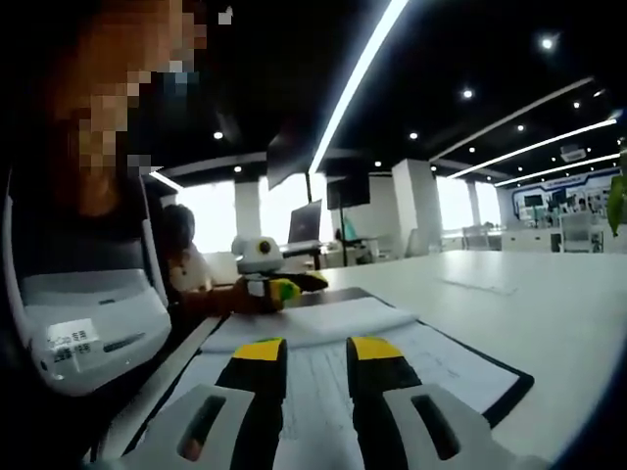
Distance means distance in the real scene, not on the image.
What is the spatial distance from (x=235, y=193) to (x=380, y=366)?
16.873 ft

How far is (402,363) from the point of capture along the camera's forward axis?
0.070 meters

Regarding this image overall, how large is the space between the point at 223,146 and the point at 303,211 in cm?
323.0

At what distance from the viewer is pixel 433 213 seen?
4231 mm

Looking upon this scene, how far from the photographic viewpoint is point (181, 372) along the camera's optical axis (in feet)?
0.530

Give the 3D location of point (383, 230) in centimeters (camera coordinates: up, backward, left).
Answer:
(26.7, -490.1, -164.5)

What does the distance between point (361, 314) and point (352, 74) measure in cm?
232.6

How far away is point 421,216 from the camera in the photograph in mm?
4176

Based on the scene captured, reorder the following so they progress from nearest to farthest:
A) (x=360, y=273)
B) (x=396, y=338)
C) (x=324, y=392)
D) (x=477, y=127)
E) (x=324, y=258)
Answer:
(x=324, y=392) → (x=396, y=338) → (x=360, y=273) → (x=324, y=258) → (x=477, y=127)

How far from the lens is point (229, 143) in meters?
3.330

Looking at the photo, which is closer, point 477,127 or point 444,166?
point 477,127

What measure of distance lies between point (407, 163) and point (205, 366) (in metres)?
5.006

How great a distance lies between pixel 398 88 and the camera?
85.47 inches

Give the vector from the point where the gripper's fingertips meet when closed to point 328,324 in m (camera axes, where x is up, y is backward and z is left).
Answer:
(-0.076, -0.180, -0.008)

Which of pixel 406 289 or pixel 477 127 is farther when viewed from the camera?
pixel 477 127

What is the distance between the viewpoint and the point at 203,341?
0.837 ft

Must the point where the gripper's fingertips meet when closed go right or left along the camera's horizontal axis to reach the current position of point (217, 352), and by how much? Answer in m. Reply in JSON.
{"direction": "left", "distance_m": 0.140}

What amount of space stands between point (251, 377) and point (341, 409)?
0.102m

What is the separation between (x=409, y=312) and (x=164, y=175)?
5.064 metres

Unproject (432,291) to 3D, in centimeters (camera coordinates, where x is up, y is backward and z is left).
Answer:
(-11.0, -39.7, -25.6)

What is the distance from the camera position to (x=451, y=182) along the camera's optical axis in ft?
15.744

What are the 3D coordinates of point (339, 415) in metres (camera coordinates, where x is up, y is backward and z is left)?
(-0.130, -0.112, -0.017)

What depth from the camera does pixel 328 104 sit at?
2.597 meters

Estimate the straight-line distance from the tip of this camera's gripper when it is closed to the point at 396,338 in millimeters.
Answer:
151

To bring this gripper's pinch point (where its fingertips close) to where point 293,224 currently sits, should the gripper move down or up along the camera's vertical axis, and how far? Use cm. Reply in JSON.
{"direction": "up", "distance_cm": 16.0}

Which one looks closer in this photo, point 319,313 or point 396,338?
point 396,338

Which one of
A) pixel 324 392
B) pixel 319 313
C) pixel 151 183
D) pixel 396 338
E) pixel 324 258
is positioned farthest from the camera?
pixel 151 183
